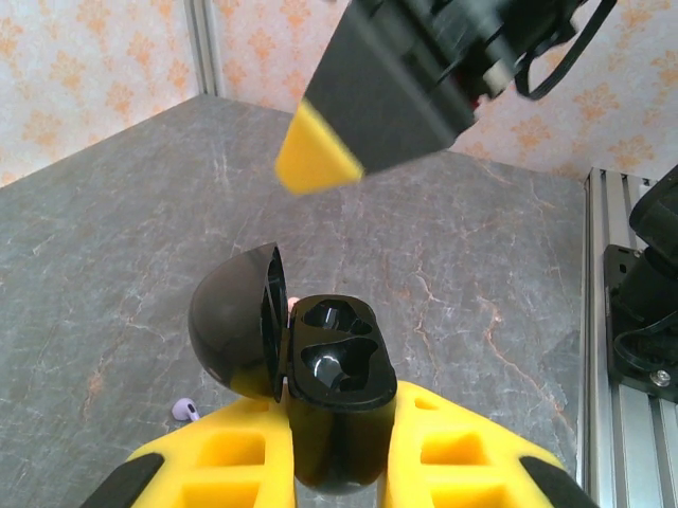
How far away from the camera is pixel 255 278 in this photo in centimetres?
7.7

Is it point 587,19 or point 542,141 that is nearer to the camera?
point 587,19

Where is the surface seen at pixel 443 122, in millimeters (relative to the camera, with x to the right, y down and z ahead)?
(39, -47, 148)

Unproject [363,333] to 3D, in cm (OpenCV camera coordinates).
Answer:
(0.7, 1.8, 9.6)

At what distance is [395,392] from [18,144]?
0.693 metres

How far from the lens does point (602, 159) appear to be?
0.634 m

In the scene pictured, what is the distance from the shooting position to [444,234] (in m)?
0.501

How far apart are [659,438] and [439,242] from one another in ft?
0.864

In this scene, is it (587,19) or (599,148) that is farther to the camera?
(599,148)

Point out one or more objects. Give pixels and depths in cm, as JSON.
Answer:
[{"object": "charging case", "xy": [336, 365], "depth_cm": 8.5}]

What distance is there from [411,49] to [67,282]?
0.413 meters

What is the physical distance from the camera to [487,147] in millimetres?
700

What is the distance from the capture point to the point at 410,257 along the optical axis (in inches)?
18.33

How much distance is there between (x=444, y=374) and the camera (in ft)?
1.157

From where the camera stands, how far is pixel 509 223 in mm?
524

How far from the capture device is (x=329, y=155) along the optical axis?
0.492ft

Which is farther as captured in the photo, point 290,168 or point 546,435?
point 546,435
